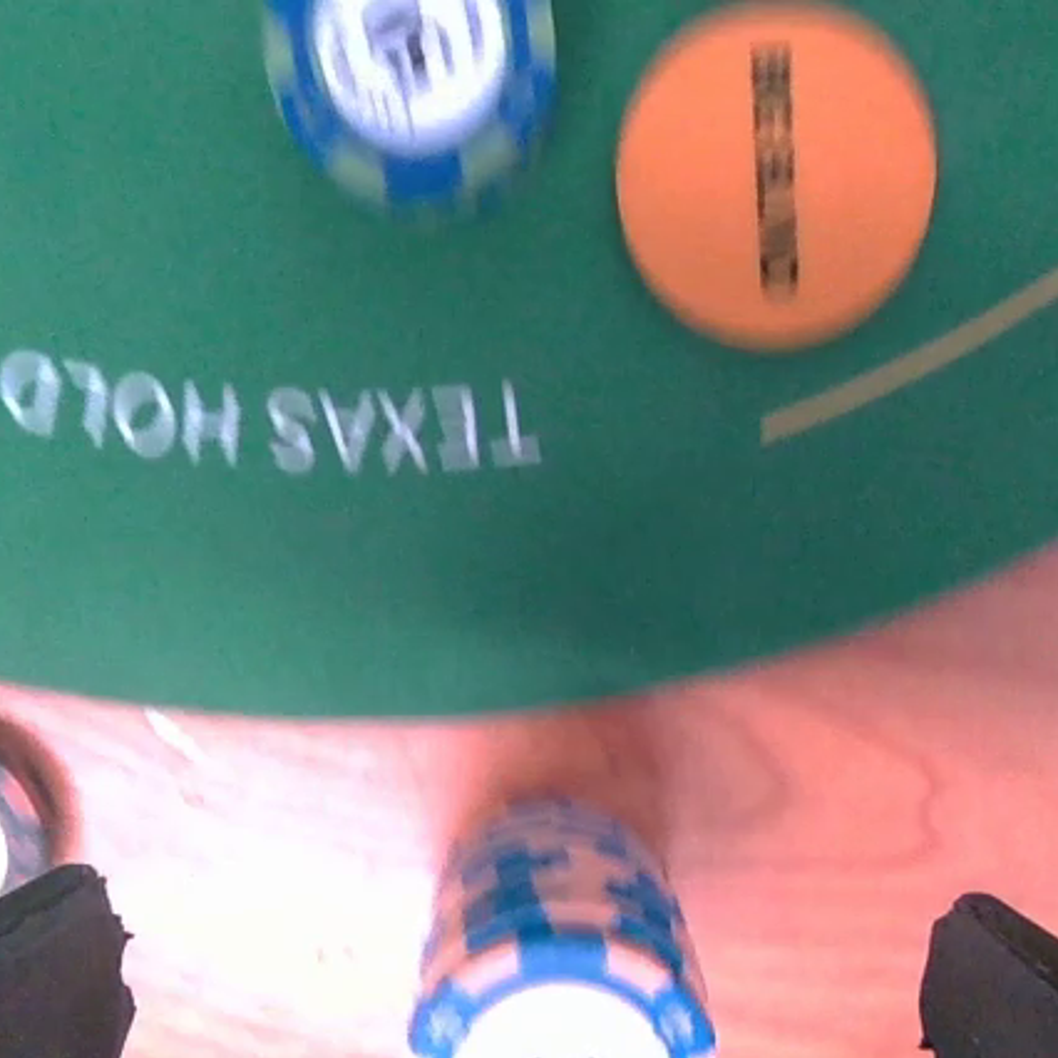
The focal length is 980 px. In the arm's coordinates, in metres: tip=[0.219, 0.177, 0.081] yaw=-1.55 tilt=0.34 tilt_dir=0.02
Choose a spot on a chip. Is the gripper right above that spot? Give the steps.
Chip: at (418, 100)
Going straight down, the gripper lands at: (536, 749)
Error right in the image ≈ -0.017 m
Error up in the image ≈ 0.096 m
Image right, in the arm's axes = (cos(yaw), sin(yaw)) = (cos(-1.55), sin(-1.55)) = (0.021, -1.000)
Image up, in the arm's axes = (-sin(yaw), cos(yaw)) = (1.000, 0.021)
Move = error right * image right + error up * image up = -0.017 * (0.021, -1.000) + 0.096 * (1.000, 0.021) = (0.096, 0.019) m
Goal = tip + move = (0.219, 0.177) + (0.096, 0.019) = (0.315, 0.196) m
Distance to move = sqrt(0.096^2 + 0.019^2) = 0.098 m
Lined up (within 0.02 m)? 0.098 >= 0.02, so no
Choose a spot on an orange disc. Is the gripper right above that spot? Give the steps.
Orange disc: at (778, 135)
Going straight down, the gripper lands at: (536, 749)
Error right in the image ≈ 0.036 m
Error up in the image ≈ 0.097 m
Image right, in the arm's axes = (cos(yaw), sin(yaw)) = (cos(-1.55), sin(-1.55)) = (0.021, -1.000)
Image up, in the arm's axes = (-sin(yaw), cos(yaw)) = (1.000, 0.021)
Move = error right * image right + error up * image up = 0.036 * (0.021, -1.000) + 0.097 * (1.000, 0.021) = (0.098, -0.034) m
Goal = tip + move = (0.219, 0.177) + (0.098, -0.034) = (0.317, 0.143) m
Distance to move = sqrt(0.098^2 + (-0.034)^2) = 0.104 m
Lined up (within 0.02 m)? 0.104 >= 0.02, so no
